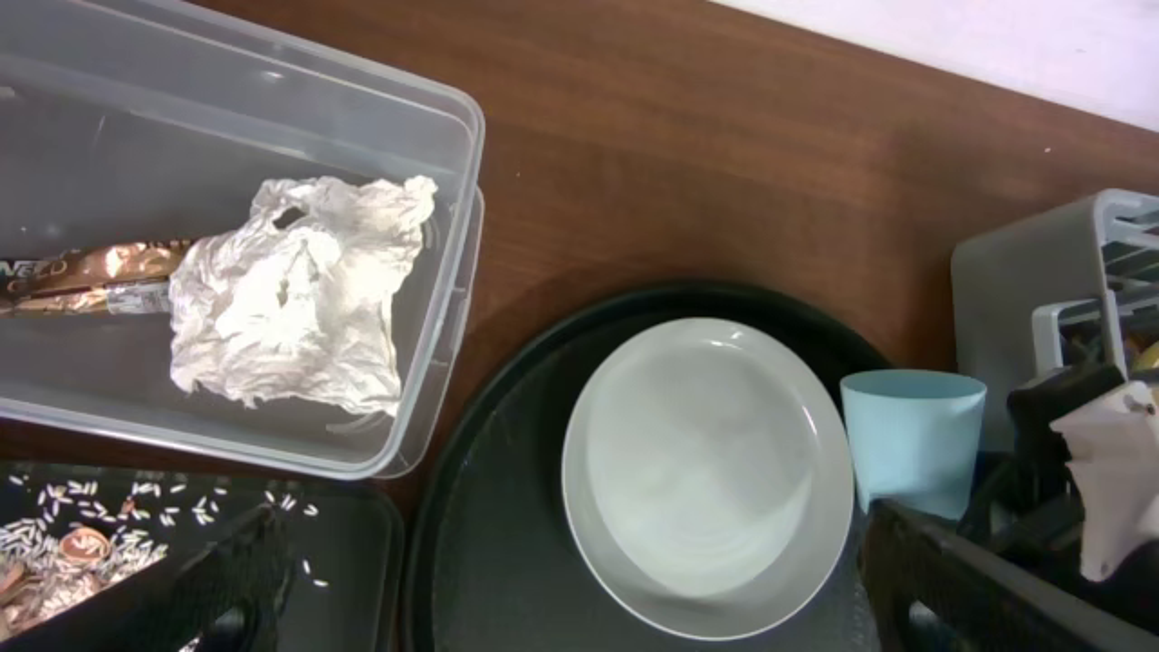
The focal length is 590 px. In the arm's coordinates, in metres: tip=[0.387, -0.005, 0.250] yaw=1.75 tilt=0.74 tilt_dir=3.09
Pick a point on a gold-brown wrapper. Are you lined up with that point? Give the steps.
Gold-brown wrapper: pixel (111, 279)
Going straight down, the gripper lands at: (488, 496)
Offset right in the picture ≈ -0.197 m
Offset up in the picture ≈ 0.107 m
Picture right, in the arm's axes = (cos(yaw), sin(yaw)) = (cos(1.75), sin(1.75)) = (-0.178, 0.984)
Picture up, in the arm's axes = (-sin(yaw), cos(yaw)) = (-0.984, -0.178)
Move = offset right · picture right + offset up · picture up = -0.197 · (-0.178, 0.984) + 0.107 · (-0.984, -0.178) = (-0.070, -0.213) m
New position = tip + move = (0.387, -0.005) + (-0.070, -0.213) = (0.317, -0.218) m
Distance to move = √((-0.070)² + (-0.213)²) = 0.224 m
Lined up (within 0.02 m)? 0.224 ≥ 0.02, so no
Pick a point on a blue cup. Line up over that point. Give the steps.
Blue cup: pixel (911, 408)
Going straight down, the gripper lands at: (488, 496)
Offset right in the picture ≈ 0.224 m
Offset up in the picture ≈ 0.049 m
Picture right, in the arm's axes = (cos(yaw), sin(yaw)) = (cos(1.75), sin(1.75)) = (-0.178, 0.984)
Picture up, in the arm's axes = (-sin(yaw), cos(yaw)) = (-0.984, -0.178)
Move = offset right · picture right + offset up · picture up = 0.224 · (-0.178, 0.984) + 0.049 · (-0.984, -0.178) = (-0.088, 0.212) m
New position = tip + move = (0.387, -0.005) + (-0.088, 0.212) = (0.299, 0.207) m
Distance to move = √((-0.088)² + 0.212²) = 0.230 m
Lined up to begin with (within 0.02 m)? 0.230 ≥ 0.02, so no
